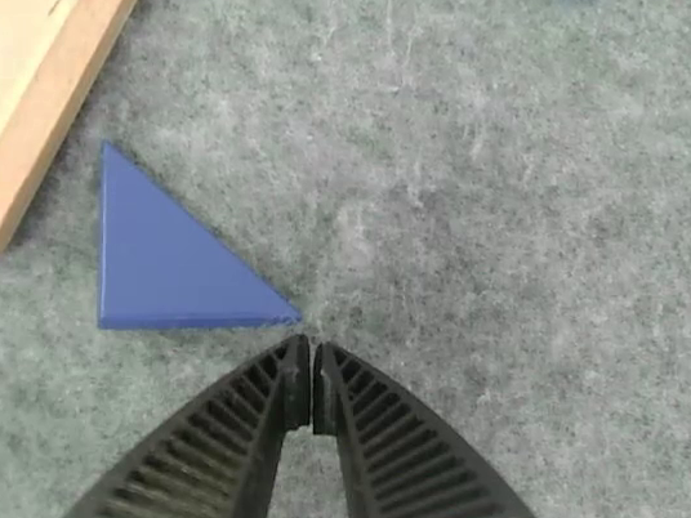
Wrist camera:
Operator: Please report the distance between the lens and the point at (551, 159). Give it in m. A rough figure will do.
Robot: 0.20 metres
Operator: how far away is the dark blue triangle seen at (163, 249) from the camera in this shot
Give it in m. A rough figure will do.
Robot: 0.15 metres
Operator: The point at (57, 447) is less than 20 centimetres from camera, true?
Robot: yes
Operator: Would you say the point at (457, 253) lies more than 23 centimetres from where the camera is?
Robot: no
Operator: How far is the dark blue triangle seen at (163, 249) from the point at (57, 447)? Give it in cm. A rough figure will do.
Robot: 5 centimetres
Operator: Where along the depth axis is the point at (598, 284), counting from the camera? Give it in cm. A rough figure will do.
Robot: 19 centimetres
